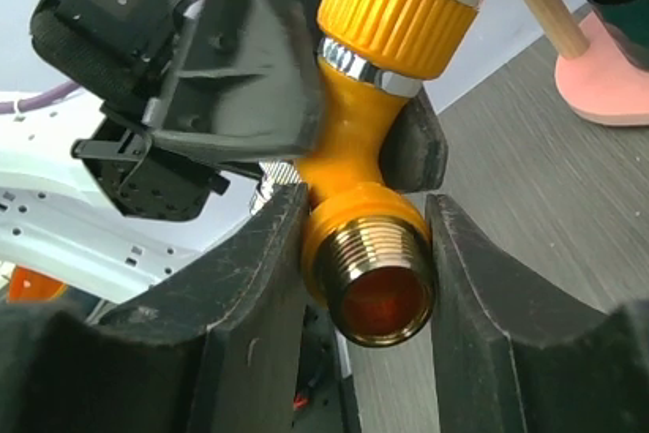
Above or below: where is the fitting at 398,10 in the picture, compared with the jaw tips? Above
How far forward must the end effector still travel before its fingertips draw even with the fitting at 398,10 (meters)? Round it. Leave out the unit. 0.03
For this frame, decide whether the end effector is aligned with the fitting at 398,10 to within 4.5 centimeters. Yes
